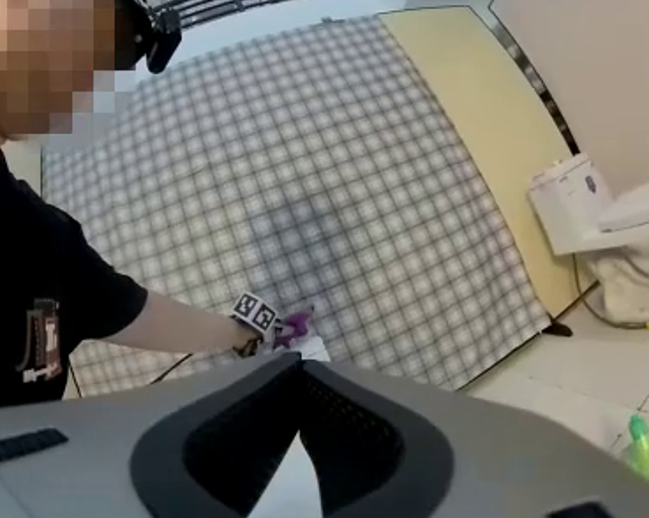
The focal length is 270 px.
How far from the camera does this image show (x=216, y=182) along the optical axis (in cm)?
92.5

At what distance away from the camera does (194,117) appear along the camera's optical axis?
37.03 inches

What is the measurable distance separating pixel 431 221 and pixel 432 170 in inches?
8.58

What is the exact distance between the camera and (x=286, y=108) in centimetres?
97.8

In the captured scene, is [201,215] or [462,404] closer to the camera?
[462,404]

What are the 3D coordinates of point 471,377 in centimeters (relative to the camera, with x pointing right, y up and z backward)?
(56.1, -46.2, -93.3)

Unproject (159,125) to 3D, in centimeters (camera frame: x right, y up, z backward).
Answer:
(-70.6, 55.9, -93.0)

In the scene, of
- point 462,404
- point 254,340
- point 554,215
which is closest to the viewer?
point 462,404

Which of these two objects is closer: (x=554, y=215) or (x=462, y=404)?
(x=462, y=404)

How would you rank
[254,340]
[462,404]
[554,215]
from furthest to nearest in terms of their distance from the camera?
[554,215] → [254,340] → [462,404]

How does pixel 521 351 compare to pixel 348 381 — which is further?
pixel 521 351

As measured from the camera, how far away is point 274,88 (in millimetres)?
982

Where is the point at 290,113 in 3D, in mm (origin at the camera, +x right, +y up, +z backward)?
(-136, 590, -977)

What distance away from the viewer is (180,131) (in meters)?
0.932

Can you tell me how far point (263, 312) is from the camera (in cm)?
63.1

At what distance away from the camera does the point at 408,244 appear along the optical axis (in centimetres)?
96.7

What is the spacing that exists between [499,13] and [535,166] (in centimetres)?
111.0

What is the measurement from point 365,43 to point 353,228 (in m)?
0.951

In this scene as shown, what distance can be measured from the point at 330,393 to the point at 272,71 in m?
1.276

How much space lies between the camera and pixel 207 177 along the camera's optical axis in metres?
0.924

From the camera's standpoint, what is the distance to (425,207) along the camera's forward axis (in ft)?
3.245

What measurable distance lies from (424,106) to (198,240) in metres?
1.104

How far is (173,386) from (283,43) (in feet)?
4.667
